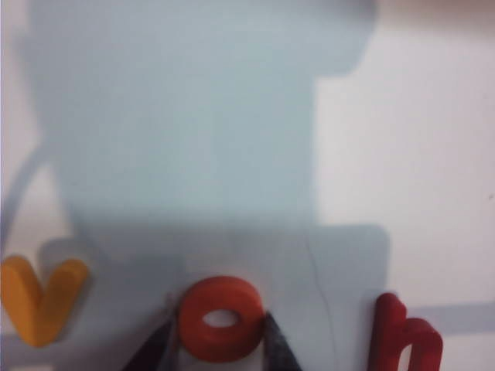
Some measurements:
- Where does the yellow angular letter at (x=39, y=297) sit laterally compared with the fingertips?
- 1.8 in left
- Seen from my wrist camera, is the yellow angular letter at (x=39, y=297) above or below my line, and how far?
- 0.3 in up
